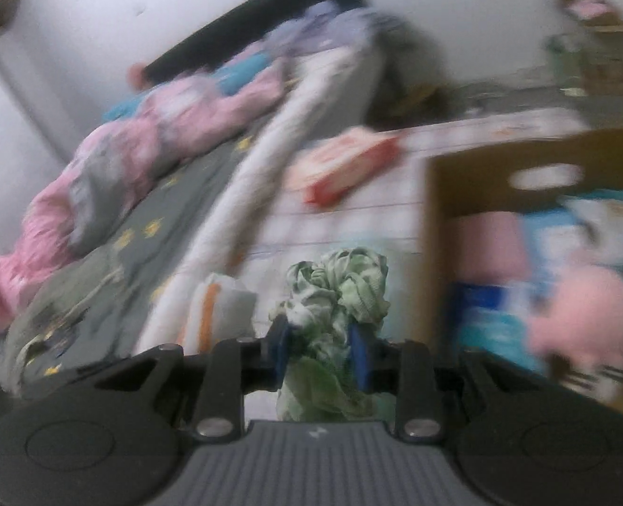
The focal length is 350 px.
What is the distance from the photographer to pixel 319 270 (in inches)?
5.40

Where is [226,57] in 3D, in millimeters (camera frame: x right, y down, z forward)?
(-563, -1262, 1979)

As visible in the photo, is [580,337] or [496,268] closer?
[580,337]

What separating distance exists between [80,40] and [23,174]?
1.338 metres

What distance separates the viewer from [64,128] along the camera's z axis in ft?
9.898

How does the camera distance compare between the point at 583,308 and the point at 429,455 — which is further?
the point at 583,308

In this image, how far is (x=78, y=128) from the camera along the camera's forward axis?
3.226m

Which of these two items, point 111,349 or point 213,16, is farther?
point 213,16

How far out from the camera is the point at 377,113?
4.901 ft

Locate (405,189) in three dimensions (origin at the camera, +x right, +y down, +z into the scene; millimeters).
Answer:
(151, -102, 542)

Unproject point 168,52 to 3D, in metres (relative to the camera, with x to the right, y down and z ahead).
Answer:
(-1.051, -1.445, 2.087)

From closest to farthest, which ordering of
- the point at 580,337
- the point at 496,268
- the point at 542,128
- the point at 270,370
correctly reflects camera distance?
the point at 270,370 → the point at 580,337 → the point at 496,268 → the point at 542,128

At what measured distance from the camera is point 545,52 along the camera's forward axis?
4.011 ft

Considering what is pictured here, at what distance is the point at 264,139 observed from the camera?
0.845 metres

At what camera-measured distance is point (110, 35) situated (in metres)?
2.180

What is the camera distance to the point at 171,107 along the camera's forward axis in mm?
1100

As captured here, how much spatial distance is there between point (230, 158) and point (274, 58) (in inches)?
31.18

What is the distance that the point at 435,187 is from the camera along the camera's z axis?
0.373 metres

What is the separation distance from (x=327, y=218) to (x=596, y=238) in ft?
1.349

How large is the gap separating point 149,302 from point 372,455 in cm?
56.9

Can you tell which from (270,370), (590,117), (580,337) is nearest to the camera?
(270,370)

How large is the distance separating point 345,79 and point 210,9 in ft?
4.819

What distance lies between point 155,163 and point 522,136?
1110 millimetres
